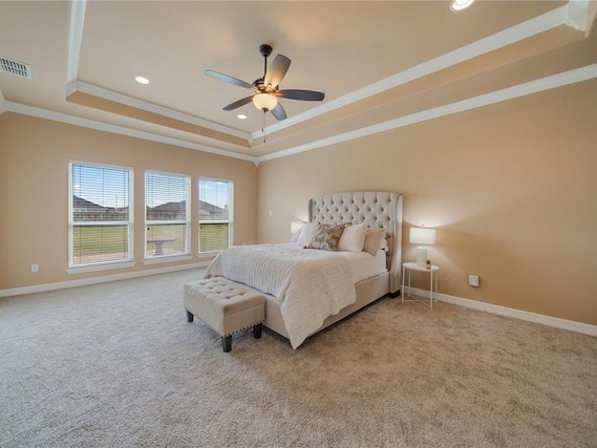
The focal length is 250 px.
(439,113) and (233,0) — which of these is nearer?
(233,0)

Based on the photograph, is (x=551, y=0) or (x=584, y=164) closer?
(x=551, y=0)

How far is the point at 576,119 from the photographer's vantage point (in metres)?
2.82

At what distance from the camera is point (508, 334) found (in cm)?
277

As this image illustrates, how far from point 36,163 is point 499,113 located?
21.7 feet

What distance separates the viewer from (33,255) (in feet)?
12.4

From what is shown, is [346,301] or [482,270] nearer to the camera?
[346,301]

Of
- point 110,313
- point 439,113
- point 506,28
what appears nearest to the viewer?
point 506,28

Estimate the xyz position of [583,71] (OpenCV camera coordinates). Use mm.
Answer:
(3009, -1608, 2738)

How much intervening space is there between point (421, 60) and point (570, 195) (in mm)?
2246

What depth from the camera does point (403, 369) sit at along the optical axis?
2.12 metres

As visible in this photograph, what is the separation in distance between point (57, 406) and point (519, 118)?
5188 mm

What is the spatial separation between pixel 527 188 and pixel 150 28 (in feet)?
14.8

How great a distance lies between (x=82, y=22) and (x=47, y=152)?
8.37 ft

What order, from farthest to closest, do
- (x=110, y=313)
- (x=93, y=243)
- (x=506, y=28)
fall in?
(x=93, y=243) > (x=110, y=313) > (x=506, y=28)

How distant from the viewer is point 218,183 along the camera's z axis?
243 inches

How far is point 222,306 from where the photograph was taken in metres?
2.27

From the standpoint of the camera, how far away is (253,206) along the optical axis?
22.4 feet

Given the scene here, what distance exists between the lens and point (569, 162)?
2864mm

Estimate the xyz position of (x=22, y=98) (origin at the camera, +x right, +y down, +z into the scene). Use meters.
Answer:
(-3.82, -1.74, 3.39)

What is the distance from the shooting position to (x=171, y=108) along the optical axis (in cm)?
431

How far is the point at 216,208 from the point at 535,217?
577cm

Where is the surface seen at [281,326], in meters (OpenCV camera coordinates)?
(-0.17, 1.00, 2.44)
